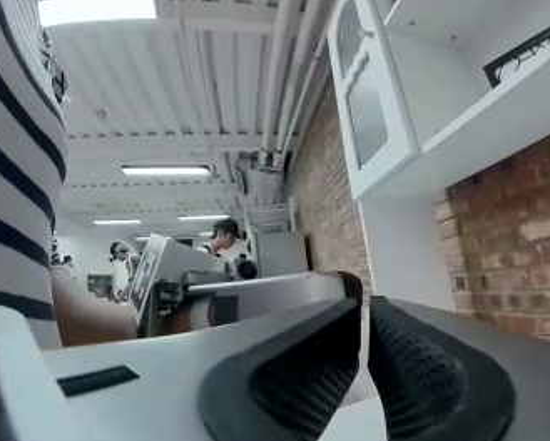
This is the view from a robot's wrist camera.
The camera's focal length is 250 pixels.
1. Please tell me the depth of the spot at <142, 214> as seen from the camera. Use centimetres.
473.5 centimetres
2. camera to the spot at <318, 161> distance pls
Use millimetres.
2105 millimetres
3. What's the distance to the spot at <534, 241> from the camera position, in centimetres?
37.0 centimetres
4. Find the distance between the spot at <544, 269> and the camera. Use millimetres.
350 millimetres
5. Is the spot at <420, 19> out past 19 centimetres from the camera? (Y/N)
Y
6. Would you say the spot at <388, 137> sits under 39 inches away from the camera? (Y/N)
Y
